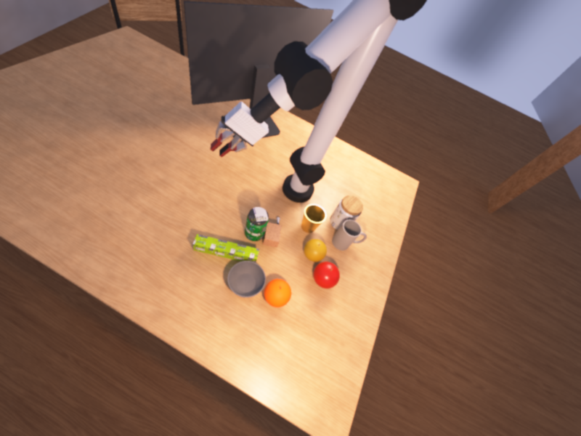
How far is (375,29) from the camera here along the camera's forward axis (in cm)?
55.7

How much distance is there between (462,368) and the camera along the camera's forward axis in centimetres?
171.7

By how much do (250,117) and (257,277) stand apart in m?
0.461

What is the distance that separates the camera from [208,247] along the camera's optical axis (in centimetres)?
80.5

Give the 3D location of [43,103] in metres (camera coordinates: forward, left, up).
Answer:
(1.008, 0.929, 0.430)

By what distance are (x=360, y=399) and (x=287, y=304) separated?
42.48 inches

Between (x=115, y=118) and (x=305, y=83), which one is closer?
(x=305, y=83)

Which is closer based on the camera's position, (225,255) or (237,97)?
(225,255)

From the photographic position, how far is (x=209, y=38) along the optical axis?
0.828 m

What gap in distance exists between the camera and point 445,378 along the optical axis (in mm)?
1655

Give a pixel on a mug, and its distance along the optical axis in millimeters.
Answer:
(344,238), 901 millimeters

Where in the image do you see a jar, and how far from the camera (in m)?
(346, 211), 0.912 m

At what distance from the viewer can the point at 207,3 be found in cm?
75.2

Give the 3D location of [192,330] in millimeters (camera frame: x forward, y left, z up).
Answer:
(716, 262, -301)

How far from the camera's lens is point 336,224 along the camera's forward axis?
3.223 feet

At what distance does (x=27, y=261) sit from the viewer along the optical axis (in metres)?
1.474

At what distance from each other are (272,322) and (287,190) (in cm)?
46.8

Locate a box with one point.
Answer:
(272, 235)

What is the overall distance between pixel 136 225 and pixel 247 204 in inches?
14.16

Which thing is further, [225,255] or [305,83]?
[225,255]

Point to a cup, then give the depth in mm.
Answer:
(314, 216), 972 mm
